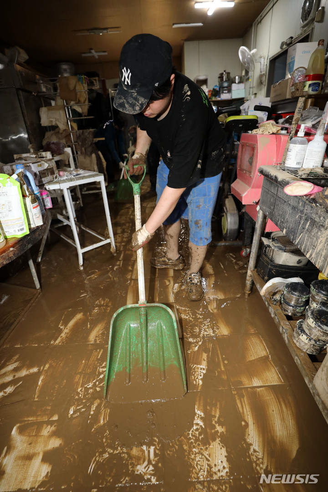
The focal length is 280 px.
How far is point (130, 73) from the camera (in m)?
0.909
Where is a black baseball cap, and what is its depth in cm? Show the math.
Position in the image: (142, 71)
Endpoints: (124, 111), (156, 36)
Size in pixels = sqrt((156 - 124)^2 + (111 - 36)^2) = 82 px
Real size ≈ 26.5 cm
Distance = focal length * real size / size in pixels = 280 * 26.5 / 82 = 90.5 cm
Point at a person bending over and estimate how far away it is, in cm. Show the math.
Position in the image: (176, 148)
Endpoints: (149, 34), (200, 297)
Size in pixels = sqrt((200 - 149)^2 + (297 - 34)^2) = 268 px
Real size ≈ 106.7 cm
Distance = focal length * real size / size in pixels = 280 * 106.7 / 268 = 111.5 cm
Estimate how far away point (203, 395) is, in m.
1.104
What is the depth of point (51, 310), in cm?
155.6
